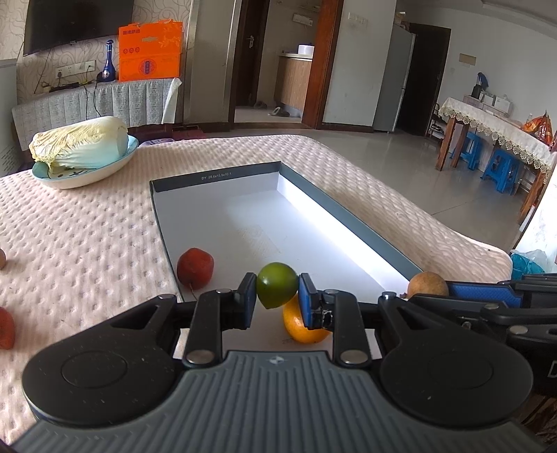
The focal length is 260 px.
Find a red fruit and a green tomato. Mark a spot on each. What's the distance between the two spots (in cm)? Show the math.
Red fruit: at (196, 265), depth ≈ 19.1 cm
Green tomato: at (277, 279), depth ≈ 14.4 cm
Offset in the image plane ≈ 6.3 cm
Depth offset = 19.1 − 14.4 = 4.7 cm
Straight-line distance = √(offset in the image plane² + depth offset²) = √(6.3² + 4.7²) = 7.9 cm
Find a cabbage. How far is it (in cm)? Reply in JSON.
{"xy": [91, 144], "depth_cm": 30.7}
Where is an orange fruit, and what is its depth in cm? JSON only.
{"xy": [292, 320], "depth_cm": 16.2}
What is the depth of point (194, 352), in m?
0.060
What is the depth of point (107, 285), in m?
0.187
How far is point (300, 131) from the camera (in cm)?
252.6
